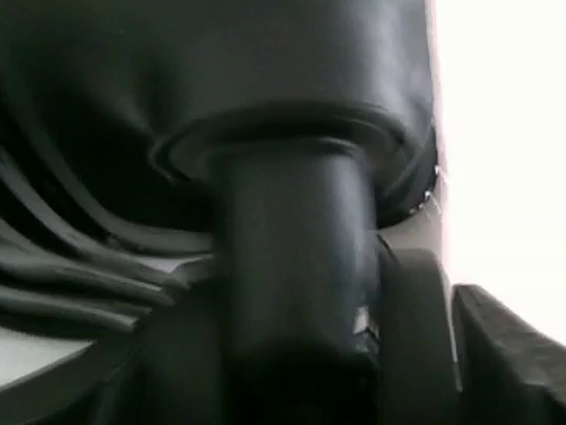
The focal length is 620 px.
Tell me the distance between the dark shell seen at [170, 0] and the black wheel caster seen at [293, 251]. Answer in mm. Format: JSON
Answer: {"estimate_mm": 45}
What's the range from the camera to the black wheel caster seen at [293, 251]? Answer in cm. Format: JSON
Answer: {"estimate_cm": 9.6}
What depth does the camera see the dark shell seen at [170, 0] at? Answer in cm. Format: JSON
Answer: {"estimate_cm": 10.2}
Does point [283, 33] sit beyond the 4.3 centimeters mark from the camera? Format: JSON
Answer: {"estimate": true}
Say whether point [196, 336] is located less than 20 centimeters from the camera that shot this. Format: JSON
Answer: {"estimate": true}
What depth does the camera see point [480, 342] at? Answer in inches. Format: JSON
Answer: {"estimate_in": 4.1}
